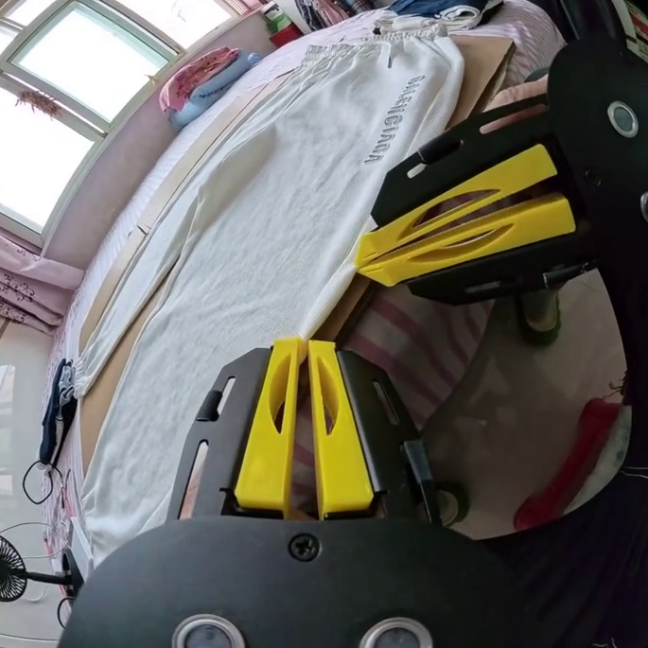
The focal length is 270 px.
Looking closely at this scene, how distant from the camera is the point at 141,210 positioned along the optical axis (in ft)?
3.452

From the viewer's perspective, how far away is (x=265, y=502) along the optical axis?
0.057 metres

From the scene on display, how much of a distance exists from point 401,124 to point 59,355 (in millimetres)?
1927

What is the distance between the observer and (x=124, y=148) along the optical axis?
1.488 m

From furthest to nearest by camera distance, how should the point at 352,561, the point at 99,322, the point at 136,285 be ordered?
the point at 99,322 > the point at 136,285 > the point at 352,561

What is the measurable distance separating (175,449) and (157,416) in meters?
0.064

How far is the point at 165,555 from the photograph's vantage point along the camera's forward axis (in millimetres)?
36

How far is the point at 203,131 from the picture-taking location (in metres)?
0.887

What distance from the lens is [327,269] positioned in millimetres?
235

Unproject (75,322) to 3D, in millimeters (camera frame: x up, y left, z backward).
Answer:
(36, 1381, -1079)

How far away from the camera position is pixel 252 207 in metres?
0.354

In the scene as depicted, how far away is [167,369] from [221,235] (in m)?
0.209

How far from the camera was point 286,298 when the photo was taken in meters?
0.253

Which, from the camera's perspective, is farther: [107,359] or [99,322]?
[99,322]

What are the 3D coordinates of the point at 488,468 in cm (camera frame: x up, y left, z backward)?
(-41.3, -50.1, -63.9)

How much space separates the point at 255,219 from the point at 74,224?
2.234m

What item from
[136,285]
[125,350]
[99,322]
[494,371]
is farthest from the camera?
[494,371]

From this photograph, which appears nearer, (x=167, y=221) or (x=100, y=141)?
(x=167, y=221)

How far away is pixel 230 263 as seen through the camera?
0.329m

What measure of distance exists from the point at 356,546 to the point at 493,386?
872 millimetres

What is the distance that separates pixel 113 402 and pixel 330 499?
48.9 cm

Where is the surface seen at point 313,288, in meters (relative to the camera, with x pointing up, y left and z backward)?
(0.031, 0.009, -0.237)

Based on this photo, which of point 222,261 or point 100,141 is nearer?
point 222,261
